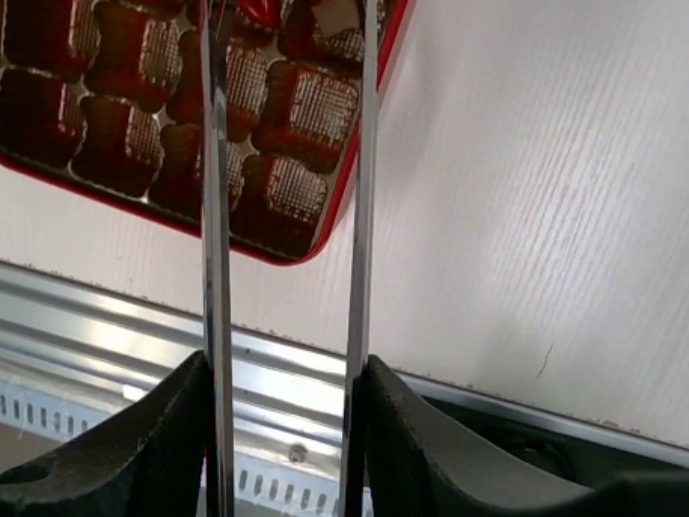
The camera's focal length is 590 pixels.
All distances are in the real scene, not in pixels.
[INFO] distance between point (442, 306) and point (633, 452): 14 cm
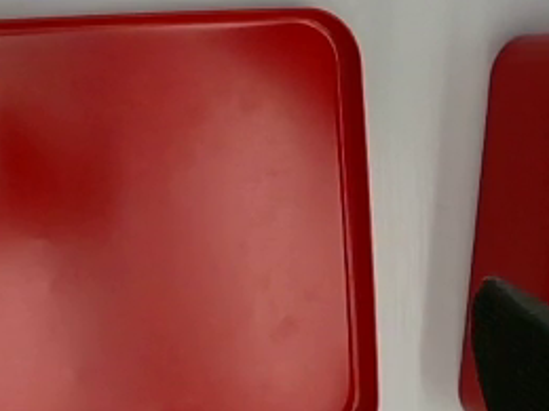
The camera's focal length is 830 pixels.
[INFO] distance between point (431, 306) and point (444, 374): 3 cm
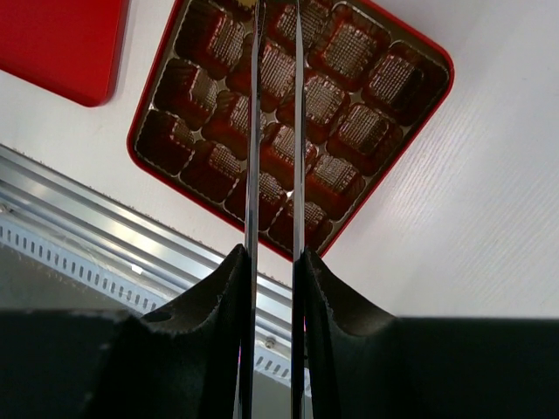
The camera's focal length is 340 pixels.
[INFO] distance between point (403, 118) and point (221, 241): 21 cm
